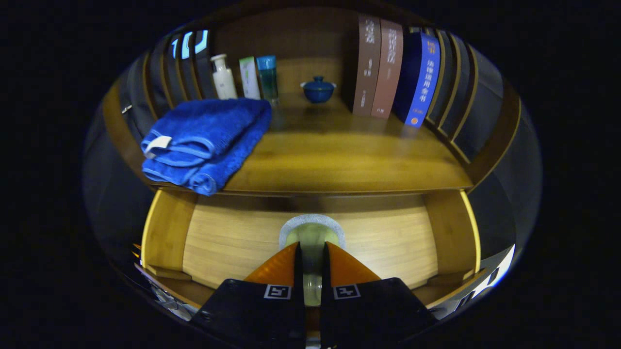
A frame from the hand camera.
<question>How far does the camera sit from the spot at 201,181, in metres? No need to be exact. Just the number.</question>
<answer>0.13</answer>
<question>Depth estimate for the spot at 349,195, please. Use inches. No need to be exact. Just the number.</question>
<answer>6</answer>
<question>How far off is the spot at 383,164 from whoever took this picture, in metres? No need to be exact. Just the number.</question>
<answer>0.18</answer>
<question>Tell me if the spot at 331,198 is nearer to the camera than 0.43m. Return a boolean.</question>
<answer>True</answer>
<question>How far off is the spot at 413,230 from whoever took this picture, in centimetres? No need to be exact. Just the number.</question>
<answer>24</answer>
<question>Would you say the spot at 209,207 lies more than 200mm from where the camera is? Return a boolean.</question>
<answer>True</answer>
